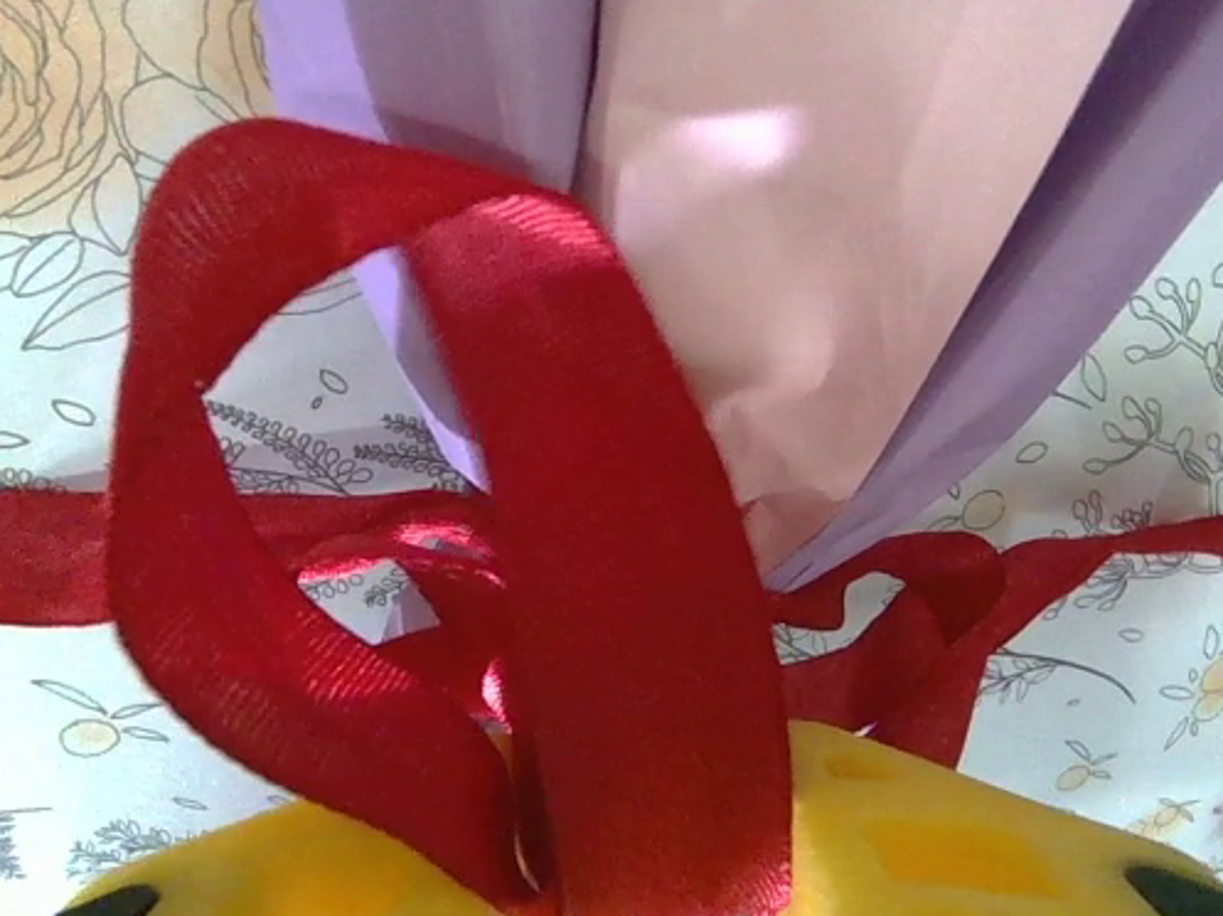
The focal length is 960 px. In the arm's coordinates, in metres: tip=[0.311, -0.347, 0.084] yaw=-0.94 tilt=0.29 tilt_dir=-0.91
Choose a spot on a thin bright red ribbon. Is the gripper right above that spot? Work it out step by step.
Thin bright red ribbon: at (567, 646)
Where the gripper would land: (514, 469)
Gap right in the image ≈ -0.009 m, ignoring height (the point only appears right of the landing spot because of the viewpoint)
Gap up in the image ≈ 0.025 m, ignoring height (the point only appears below the landing spot because of the viewpoint)
Image right, in the arm's axes = (cos(yaw), sin(yaw)) = (cos(-0.94), sin(-0.94)) = (0.590, -0.808)
Image up, in the arm's axes = (-sin(yaw), cos(yaw)) = (0.808, 0.590)
Move = gap right × image right + gap up × image up = -0.009 × (0.590, -0.808) + 0.025 × (0.808, 0.590) = (0.015, 0.022) m
Target = tip + move = (0.311, -0.347) + (0.015, 0.022) = (0.326, -0.325) m
Distance to move = √(0.015² + 0.022²) = 0.027 m
Lined up (within 0.02 m)? 0.027 ≥ 0.02, so no
